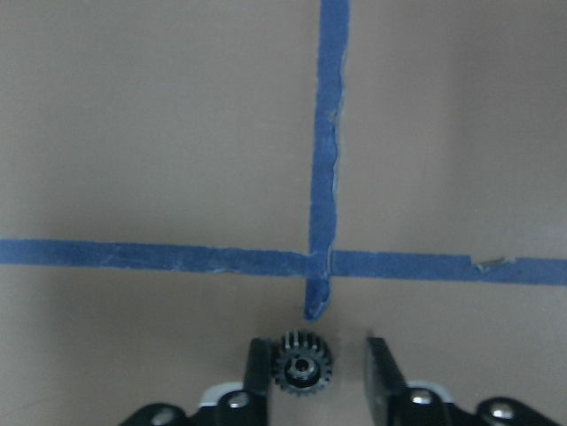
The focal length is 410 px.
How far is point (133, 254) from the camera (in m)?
0.153
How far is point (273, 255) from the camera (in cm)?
15.2
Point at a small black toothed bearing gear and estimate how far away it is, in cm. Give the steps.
Location: (302, 363)
Edges: (302, 331), (302, 394)
Size in the image = 394 - 331 = 63 px
Actual size: about 2.3 cm
Depth = focal length * actual size / size in the image = 410 * 2.3 / 63 = 15.0 cm
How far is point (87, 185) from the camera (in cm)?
14.9
